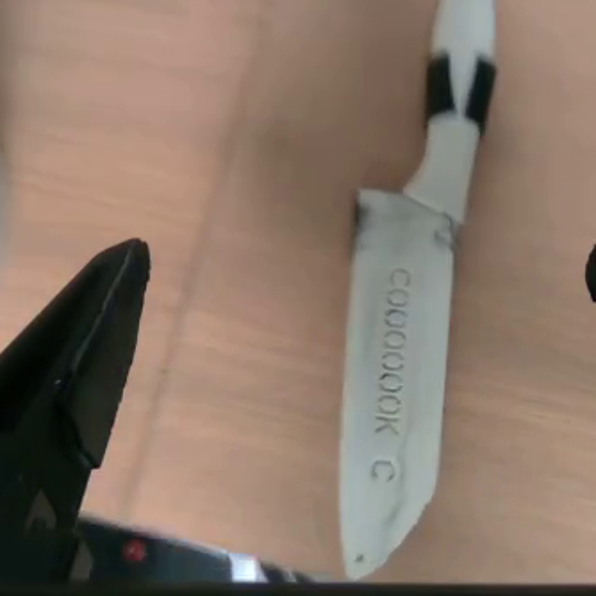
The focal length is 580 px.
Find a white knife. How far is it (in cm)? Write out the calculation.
Pixel: (409, 220)
Opposite edges: (353, 264), (452, 278)
Span in pixels = sqrt((452 - 353)^2 + (278 - 264)^2) = 100 px
Actual span ≈ 4.6 cm
Depth = focal length * actual span / span in pixels = 580 * 4.6 / 100 = 26.7 cm
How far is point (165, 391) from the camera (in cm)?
27.6
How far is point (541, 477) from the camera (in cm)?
26.0
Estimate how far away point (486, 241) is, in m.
0.284
